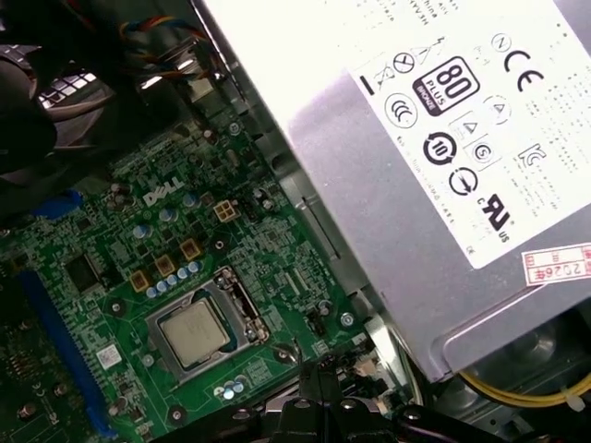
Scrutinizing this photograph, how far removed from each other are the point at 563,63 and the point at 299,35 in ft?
0.177

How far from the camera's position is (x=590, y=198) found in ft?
0.237

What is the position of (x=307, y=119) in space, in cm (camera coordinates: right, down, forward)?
(0.3, -2.3, 7.7)

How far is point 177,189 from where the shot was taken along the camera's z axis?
0.729 feet

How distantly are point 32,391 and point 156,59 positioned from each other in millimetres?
179

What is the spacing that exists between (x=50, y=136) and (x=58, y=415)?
0.148 m

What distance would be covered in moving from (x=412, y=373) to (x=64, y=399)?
0.194 meters

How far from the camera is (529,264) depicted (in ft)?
0.239

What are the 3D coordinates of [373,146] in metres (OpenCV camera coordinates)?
(0.016, -0.017, 0.076)

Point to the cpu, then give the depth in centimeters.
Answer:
[191, 330], 21.4 centimeters

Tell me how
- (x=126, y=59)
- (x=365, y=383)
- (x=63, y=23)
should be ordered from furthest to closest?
(x=365, y=383)
(x=126, y=59)
(x=63, y=23)

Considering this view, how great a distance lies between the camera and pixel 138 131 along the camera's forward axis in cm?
16.7

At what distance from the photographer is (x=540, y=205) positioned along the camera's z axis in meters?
0.073

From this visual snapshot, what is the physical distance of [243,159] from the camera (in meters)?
0.221

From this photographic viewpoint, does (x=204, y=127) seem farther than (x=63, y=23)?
Yes

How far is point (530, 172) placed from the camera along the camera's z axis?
0.240 feet

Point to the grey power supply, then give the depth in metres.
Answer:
(434, 174), 0.075 metres

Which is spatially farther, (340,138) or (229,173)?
(229,173)

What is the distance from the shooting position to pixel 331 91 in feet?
0.251
